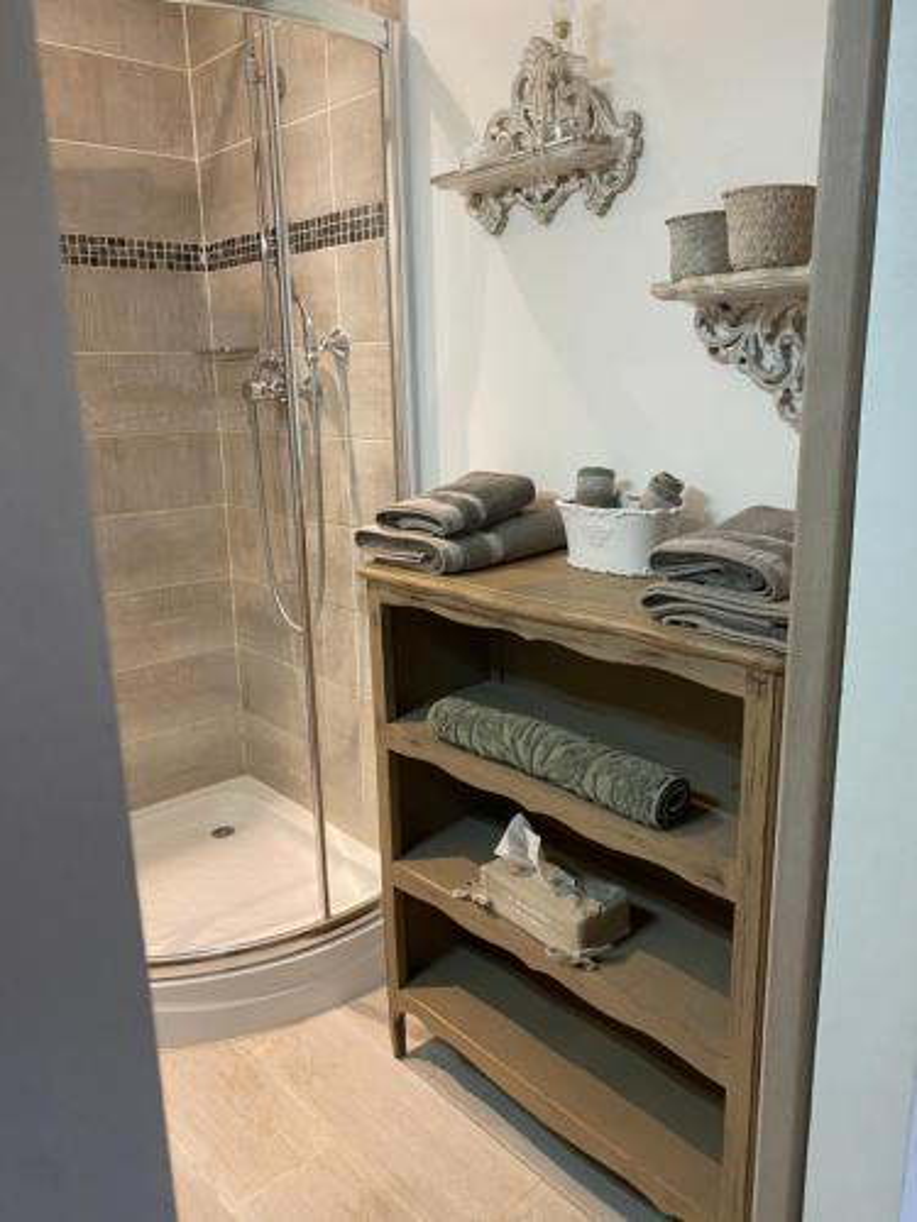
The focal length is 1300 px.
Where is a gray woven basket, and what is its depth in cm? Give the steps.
Pixel: (769, 226)
Edges: (729, 245), (813, 204)
Span in pixels = sqrt((813 - 729)**2 + (245 - 204)**2) = 93 px
Real span ~ 13.2 cm
Distance from the camera = focal length * real span / span in pixels = 1300 * 13.2 / 93 = 184.5 cm
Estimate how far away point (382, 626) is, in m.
2.316
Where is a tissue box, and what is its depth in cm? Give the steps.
Pixel: (556, 907)
Edges: (480, 883), (629, 927)
Span in pixels = sqrt((629 - 480)**2 + (927 - 883)**2) = 155 px
Real span ~ 26.0 cm
Distance from the camera = focal length * real span / span in pixels = 1300 * 26.0 / 155 = 218.1 cm
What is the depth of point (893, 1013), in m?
1.566
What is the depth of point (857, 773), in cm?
154.8
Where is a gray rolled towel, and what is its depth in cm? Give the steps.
Pixel: (563, 761)
Edges: (431, 709), (685, 807)
Span in pixels = sqrt((685 - 431)**2 + (807 - 709)**2) = 272 px
Real span ~ 43.7 cm
Distance from the camera = focal length * real span / span in pixels = 1300 * 43.7 / 272 = 208.9 cm
